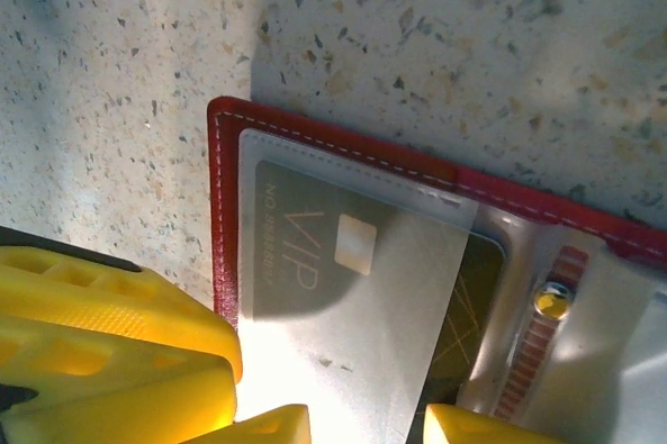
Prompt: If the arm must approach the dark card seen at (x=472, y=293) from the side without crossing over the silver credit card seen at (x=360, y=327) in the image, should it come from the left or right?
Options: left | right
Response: right

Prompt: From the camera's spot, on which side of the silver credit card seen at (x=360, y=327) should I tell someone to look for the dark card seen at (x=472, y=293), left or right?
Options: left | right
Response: right

